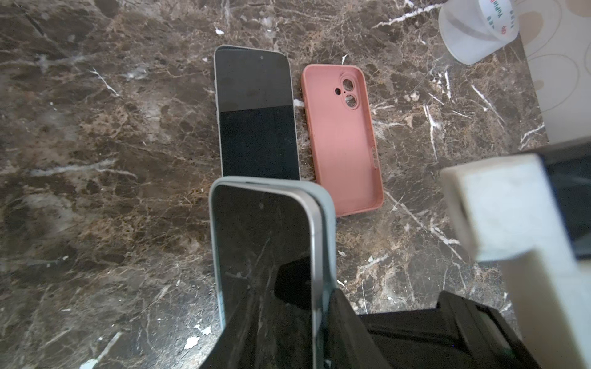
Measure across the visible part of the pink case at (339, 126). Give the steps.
Actual size ≈ 15.2 cm
Edge pixels: (329, 64), (354, 213)
Apparent size = √((354 - 329)² + (213 - 64)²) = 151 px
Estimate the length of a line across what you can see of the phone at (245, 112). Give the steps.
Actual size ≈ 7.0 cm
Edge pixels: (217, 115), (293, 109)
Apparent size = √((293 - 217)² + (115 - 109)²) = 76 px
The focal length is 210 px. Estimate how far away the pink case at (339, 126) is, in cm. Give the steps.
Distance = focal length · actual size / apparent size = 210 · 15.2 / 151 = 21.1 cm
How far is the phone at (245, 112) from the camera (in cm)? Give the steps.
Distance = focal length · actual size / apparent size = 210 · 7.0 / 76 = 19.3 cm
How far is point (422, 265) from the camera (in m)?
0.24
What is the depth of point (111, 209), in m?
0.15
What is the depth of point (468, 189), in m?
0.07
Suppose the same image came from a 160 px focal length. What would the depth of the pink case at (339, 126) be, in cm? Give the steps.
Distance = focal length · actual size / apparent size = 160 · 15.2 / 151 = 16.1 cm
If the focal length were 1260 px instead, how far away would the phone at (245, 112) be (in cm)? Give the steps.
Distance = focal length · actual size / apparent size = 1260 · 7.0 / 76 = 116.1 cm
